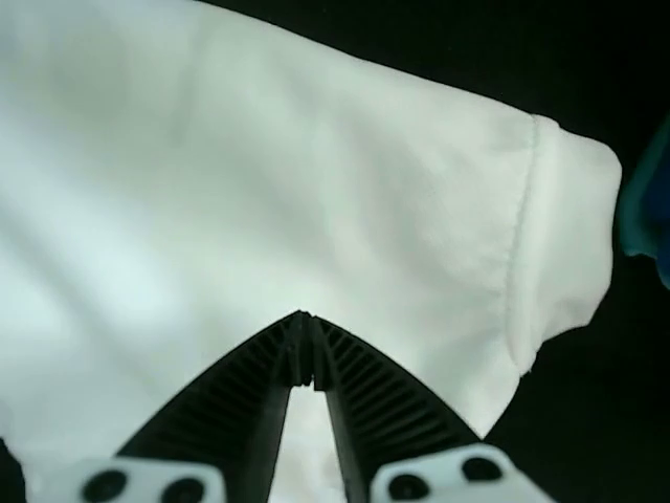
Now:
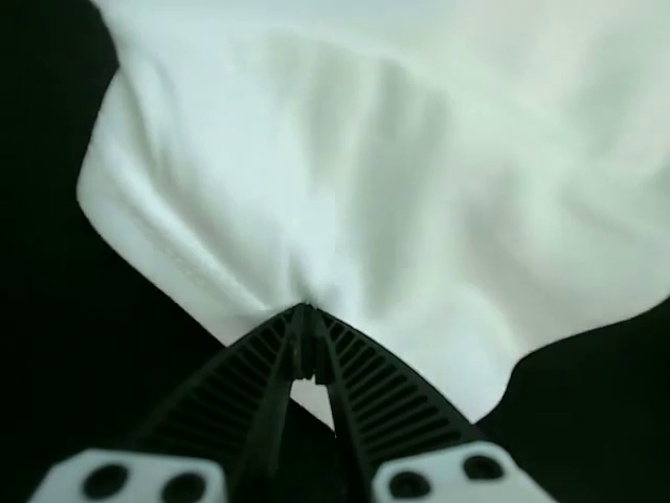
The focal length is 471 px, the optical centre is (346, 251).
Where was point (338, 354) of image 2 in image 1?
on the gripper
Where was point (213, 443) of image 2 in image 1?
on the gripper
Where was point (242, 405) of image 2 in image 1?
on the gripper
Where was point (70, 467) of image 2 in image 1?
on the gripper
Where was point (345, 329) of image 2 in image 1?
moved
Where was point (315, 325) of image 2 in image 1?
moved
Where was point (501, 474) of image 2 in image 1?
on the gripper
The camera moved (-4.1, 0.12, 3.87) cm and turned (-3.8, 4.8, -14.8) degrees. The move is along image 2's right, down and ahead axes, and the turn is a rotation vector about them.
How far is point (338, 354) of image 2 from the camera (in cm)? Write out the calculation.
In image 1: it moves with the camera, so can't triangulate
Depth ≈ 11.2 cm
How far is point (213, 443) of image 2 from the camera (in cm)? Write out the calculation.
In image 1: it moves with the camera, so can't triangulate
Depth ≈ 8.6 cm
